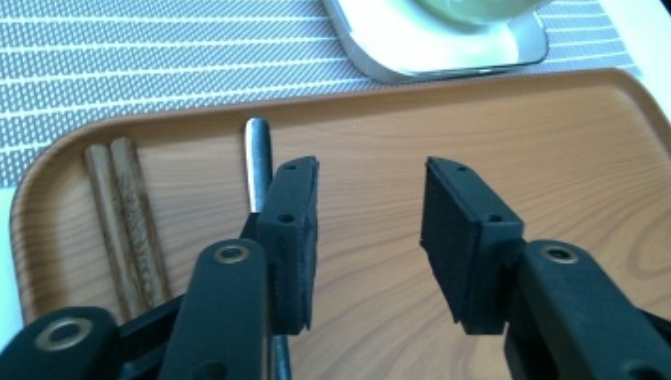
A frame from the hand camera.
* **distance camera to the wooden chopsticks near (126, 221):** 13.3 centimetres.
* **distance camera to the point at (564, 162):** 23.4 centimetres.
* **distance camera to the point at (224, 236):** 14.4 centimetres.
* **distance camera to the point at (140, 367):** 6.0 centimetres.
